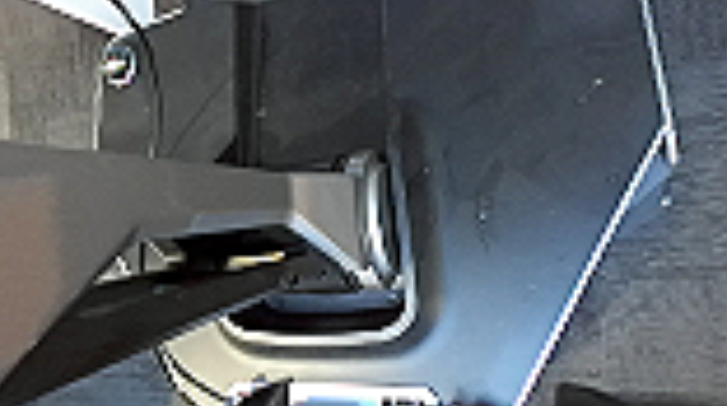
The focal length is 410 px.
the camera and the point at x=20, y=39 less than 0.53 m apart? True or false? false
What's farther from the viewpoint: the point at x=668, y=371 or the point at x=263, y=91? I'd go with the point at x=668, y=371.
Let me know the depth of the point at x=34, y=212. Somewhere near 0.110 m.
